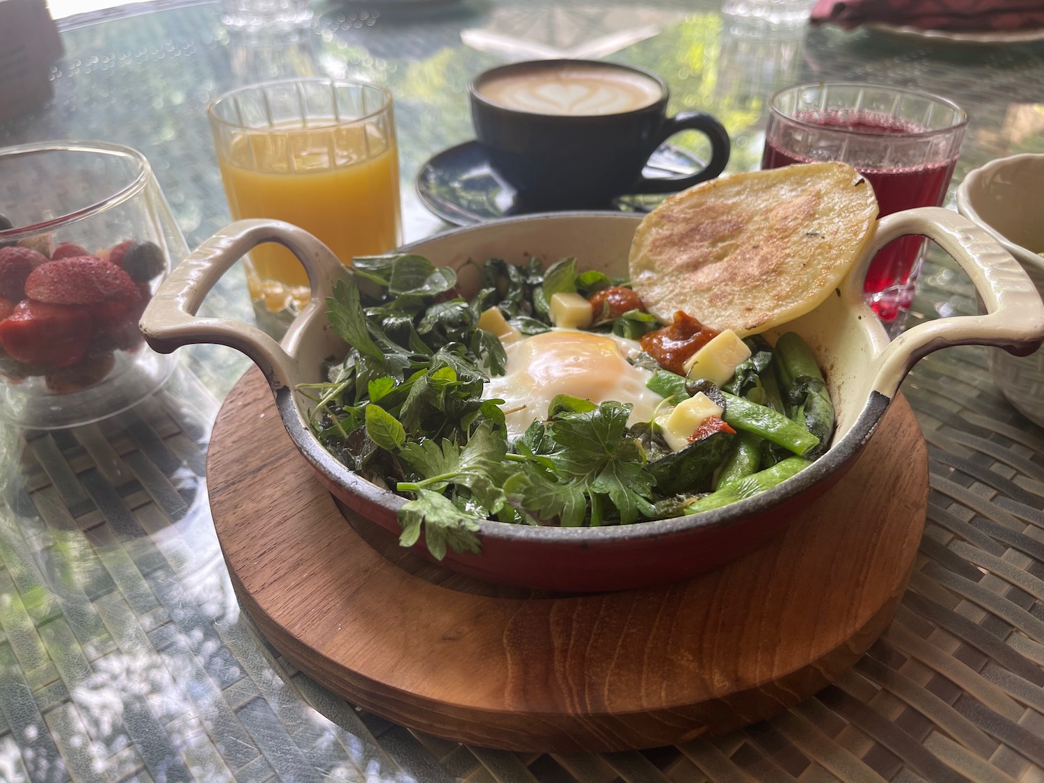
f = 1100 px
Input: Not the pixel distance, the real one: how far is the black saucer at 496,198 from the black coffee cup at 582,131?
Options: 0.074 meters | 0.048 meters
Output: 0.074 meters
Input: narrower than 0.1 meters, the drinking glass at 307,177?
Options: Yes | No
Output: Yes
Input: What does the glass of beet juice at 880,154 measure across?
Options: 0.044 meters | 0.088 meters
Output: 0.088 meters
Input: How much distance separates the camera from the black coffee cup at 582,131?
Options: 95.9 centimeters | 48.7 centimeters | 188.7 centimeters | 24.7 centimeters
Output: 48.7 centimeters
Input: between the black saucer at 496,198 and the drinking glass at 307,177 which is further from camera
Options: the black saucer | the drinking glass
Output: the black saucer
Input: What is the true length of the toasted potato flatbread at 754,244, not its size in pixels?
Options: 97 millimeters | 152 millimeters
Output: 97 millimeters
